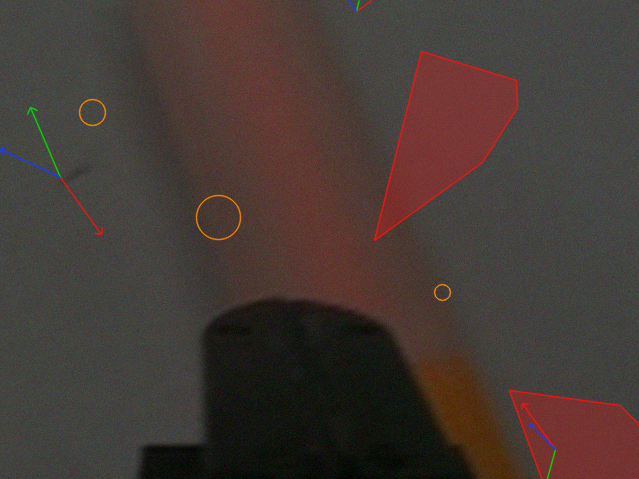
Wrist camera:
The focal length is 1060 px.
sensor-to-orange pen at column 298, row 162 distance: 0.15 meters.
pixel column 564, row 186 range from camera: 0.17 meters.
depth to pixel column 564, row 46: 0.18 meters.
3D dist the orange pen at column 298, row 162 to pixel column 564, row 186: 0.04 meters.
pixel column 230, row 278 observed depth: 0.15 meters.
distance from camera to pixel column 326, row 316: 0.10 meters.
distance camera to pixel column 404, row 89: 0.17 meters.
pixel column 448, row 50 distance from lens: 0.18 meters.
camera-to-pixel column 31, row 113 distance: 0.17 meters.
